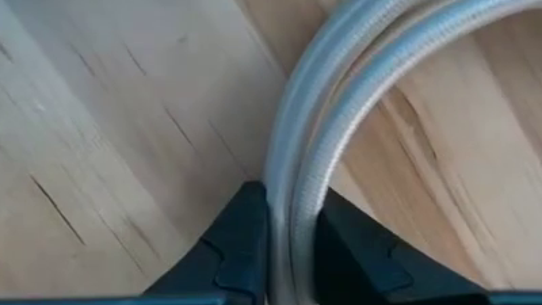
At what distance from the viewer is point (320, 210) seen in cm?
9.1

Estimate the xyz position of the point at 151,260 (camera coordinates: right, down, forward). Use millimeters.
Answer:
(-27, 24, 100)

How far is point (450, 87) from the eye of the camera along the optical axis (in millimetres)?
97

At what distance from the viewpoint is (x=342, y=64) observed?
0.086 meters

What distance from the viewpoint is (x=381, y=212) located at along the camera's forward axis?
10.4 centimetres

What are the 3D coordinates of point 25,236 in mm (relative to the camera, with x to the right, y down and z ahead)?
(-54, 18, 95)

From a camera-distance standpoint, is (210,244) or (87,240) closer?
(210,244)

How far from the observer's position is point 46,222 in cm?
9.5

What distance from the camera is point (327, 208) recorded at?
0.091 metres

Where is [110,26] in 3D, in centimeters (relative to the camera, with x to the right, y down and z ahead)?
(-3.3, -2.6, 8.7)

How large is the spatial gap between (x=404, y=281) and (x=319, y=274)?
0.094 feet

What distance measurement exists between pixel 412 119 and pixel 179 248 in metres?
0.059

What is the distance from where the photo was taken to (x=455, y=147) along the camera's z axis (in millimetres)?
102

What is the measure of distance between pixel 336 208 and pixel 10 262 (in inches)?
2.84

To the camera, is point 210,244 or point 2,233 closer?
point 210,244

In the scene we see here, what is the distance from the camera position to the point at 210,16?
0.293 ft

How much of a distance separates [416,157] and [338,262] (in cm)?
3.6

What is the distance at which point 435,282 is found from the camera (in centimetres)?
6.4

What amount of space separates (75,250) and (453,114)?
0.089m

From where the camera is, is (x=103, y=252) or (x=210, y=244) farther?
(x=103, y=252)

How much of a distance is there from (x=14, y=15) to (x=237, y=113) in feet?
0.162
